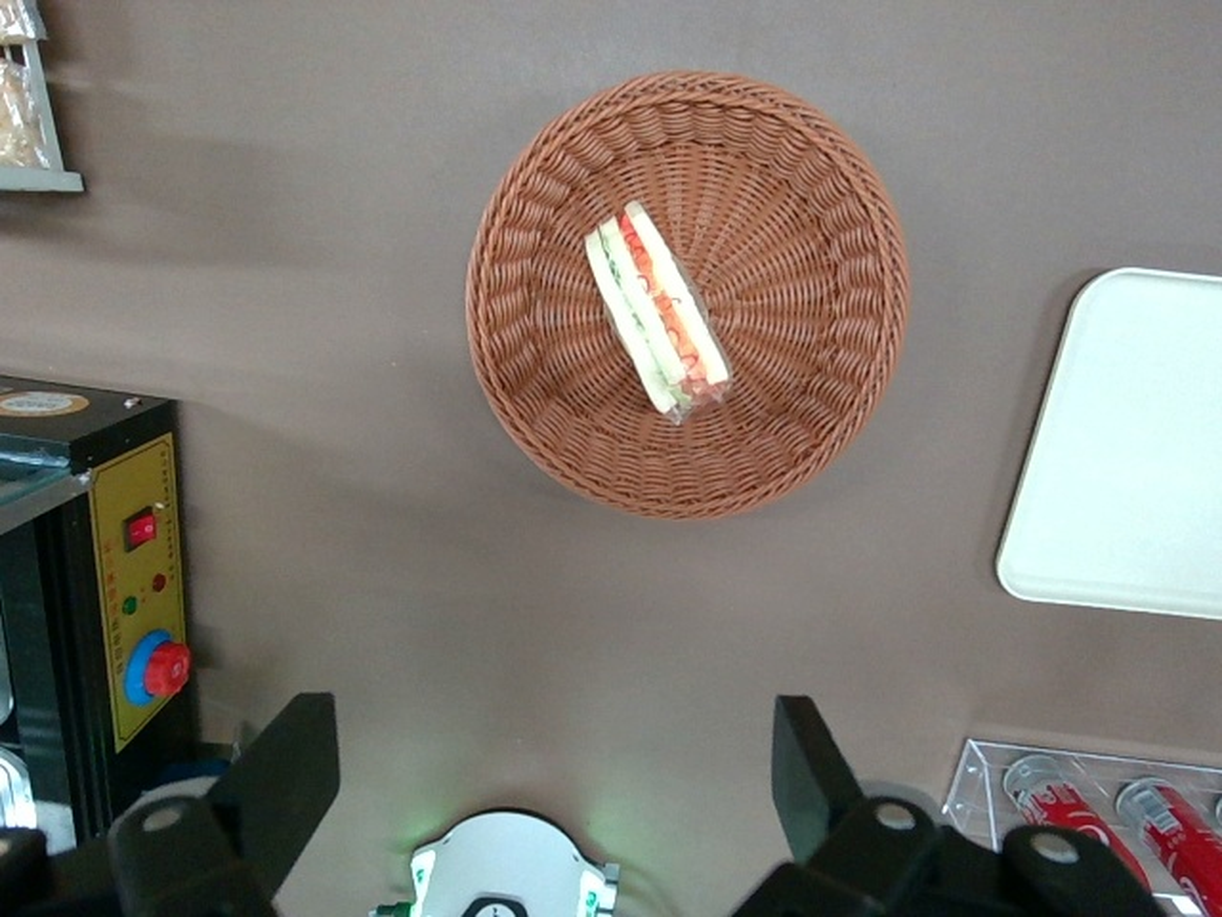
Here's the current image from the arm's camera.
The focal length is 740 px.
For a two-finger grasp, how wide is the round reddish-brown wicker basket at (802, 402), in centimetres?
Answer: 29 centimetres
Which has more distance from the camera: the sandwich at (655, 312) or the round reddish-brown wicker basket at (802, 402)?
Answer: the round reddish-brown wicker basket
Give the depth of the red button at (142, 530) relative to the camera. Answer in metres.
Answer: 0.56 metres
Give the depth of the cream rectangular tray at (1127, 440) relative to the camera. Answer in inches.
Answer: 22 inches
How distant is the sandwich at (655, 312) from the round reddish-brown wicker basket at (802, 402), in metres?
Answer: 0.15 metres
